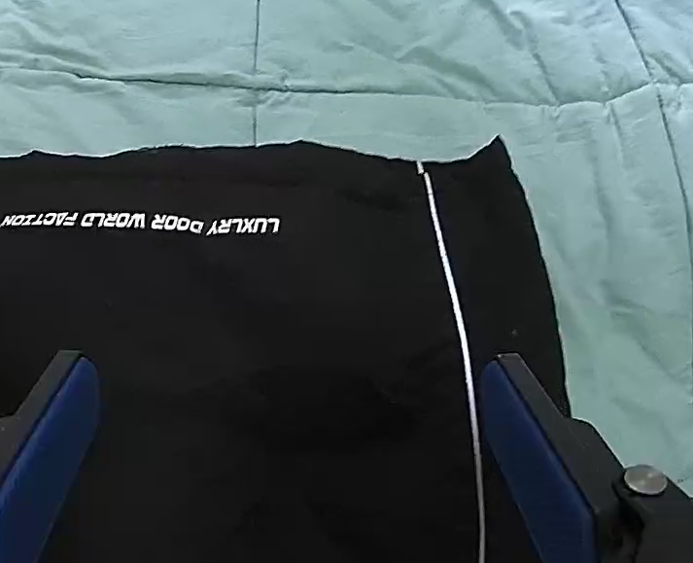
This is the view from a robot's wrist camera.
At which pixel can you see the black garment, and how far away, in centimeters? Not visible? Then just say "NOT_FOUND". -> x=181, y=391, 35.2 cm
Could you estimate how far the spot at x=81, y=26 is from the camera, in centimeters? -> 48.0 cm
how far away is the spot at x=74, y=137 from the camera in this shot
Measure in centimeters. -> 44.3 cm
